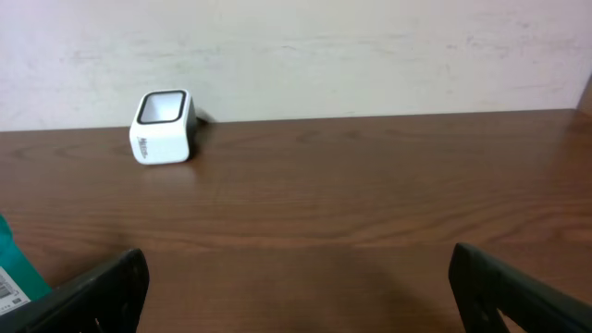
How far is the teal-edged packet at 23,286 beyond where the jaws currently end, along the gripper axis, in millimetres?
93 mm
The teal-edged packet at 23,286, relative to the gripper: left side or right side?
Left
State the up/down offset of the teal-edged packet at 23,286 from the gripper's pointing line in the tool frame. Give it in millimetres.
Down 105 mm
